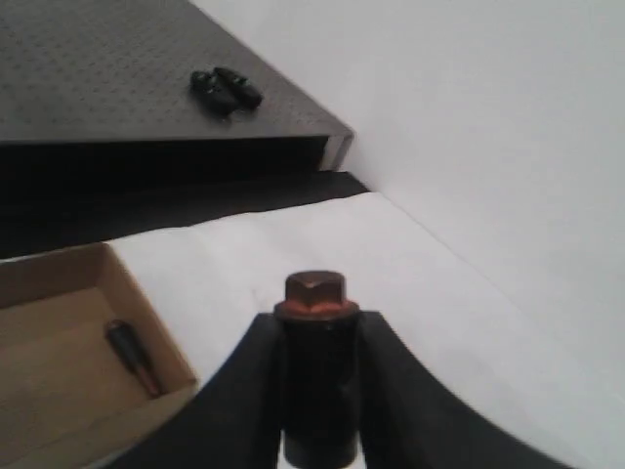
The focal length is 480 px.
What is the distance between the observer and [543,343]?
550 mm

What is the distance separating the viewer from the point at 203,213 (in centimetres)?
51.0

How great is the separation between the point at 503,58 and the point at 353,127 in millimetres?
244

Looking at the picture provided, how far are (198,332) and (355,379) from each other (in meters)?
0.307

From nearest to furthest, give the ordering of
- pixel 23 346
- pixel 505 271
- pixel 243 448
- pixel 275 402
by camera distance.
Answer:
pixel 243 448
pixel 275 402
pixel 23 346
pixel 505 271

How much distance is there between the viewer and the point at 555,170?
572mm

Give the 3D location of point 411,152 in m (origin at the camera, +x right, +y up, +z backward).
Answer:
(0.142, 0.088, -0.695)

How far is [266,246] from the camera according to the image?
50.5cm

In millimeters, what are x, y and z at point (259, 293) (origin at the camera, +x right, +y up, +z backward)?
(-50, -75, -450)

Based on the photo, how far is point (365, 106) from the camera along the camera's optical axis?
73.7cm

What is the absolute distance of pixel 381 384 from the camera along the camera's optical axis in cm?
8.5

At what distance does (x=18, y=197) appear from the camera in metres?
0.436

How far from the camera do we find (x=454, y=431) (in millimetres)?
68

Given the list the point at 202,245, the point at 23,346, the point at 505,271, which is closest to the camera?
the point at 23,346

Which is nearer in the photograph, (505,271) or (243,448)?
(243,448)

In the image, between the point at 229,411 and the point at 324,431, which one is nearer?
the point at 229,411

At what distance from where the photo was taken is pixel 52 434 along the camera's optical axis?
0.297m

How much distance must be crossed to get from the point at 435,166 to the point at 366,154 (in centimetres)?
11.9

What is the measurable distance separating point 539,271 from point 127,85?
1.769ft

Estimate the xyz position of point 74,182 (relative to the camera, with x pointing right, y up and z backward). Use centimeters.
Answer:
(-23.0, 3.0, -46.9)

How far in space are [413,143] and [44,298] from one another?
50.1 cm

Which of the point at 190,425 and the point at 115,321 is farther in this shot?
the point at 115,321
